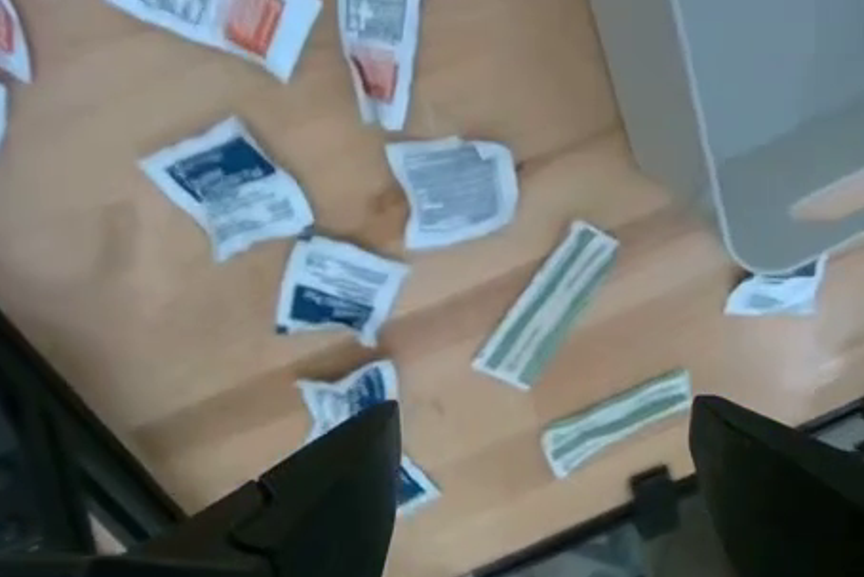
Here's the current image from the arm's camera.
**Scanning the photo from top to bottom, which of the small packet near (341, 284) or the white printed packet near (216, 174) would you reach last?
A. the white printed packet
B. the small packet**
B

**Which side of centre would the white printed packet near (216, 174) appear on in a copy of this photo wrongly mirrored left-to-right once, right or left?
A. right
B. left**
A

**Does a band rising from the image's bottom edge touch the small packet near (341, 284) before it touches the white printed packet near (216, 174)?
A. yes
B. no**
A

